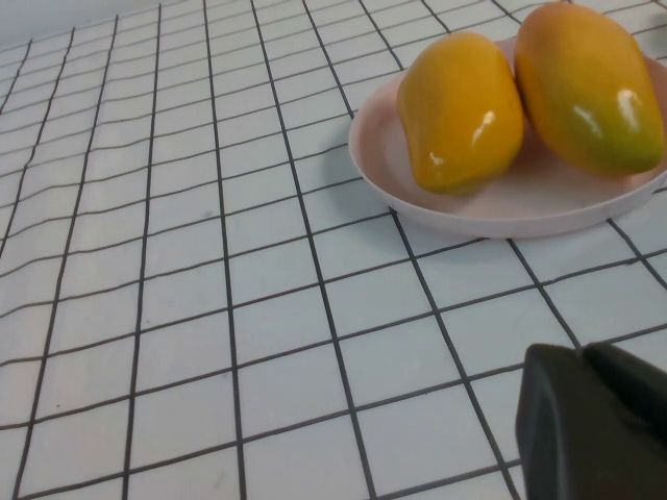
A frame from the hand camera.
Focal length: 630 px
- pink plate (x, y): (500, 214)
